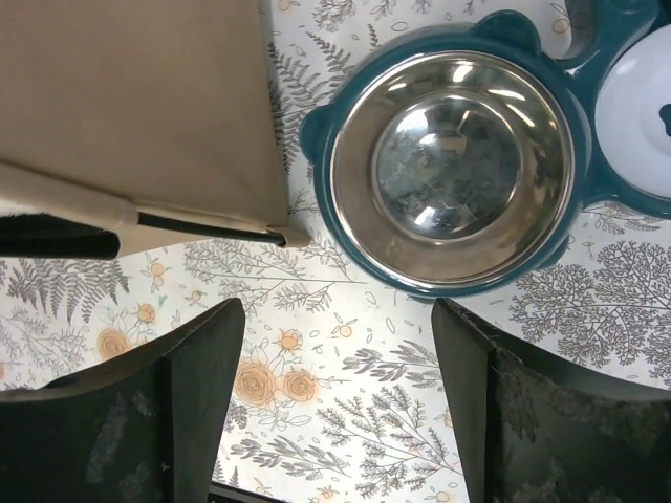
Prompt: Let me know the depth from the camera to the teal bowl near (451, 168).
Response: 225 mm.

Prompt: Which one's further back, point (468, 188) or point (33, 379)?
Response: Point (33, 379).

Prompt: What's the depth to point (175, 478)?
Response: 90 mm.

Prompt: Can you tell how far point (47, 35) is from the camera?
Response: 176 mm.

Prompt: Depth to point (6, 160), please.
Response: 144 mm.

